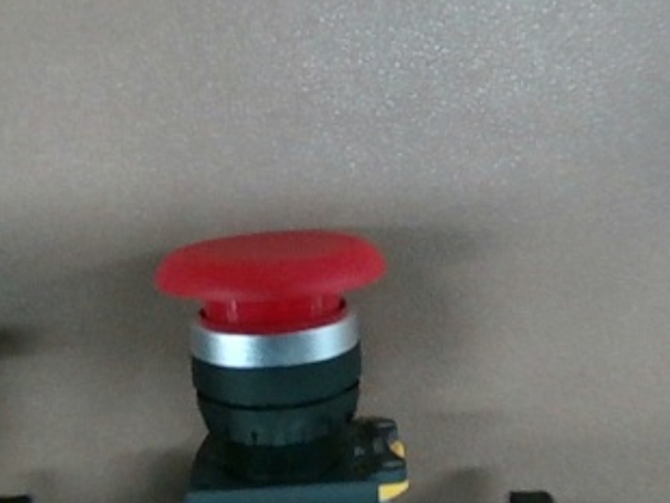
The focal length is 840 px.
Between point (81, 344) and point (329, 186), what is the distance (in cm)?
5.7

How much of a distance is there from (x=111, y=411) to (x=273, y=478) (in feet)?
0.127

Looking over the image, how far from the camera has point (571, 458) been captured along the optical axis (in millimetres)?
168

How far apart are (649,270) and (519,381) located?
0.109ft

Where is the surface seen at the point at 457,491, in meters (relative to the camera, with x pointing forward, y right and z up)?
(0.169, 0.024, -0.047)

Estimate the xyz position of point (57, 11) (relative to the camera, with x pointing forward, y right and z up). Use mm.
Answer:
(155, -52, 45)

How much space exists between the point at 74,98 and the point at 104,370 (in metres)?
0.053

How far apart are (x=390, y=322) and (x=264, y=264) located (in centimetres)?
3.3

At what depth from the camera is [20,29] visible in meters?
0.155

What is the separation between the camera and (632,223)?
162mm

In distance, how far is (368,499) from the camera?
0.144 m

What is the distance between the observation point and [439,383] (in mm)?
166

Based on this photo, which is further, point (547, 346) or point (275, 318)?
point (547, 346)

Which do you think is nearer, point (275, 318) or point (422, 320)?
point (275, 318)

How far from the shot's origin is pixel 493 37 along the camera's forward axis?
0.158m

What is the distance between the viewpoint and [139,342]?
0.163m

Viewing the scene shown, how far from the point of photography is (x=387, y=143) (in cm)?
16.0

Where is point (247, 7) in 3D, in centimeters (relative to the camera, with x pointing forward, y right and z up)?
(15.6, -1.7, 4.6)

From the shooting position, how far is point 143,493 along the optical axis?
167 millimetres
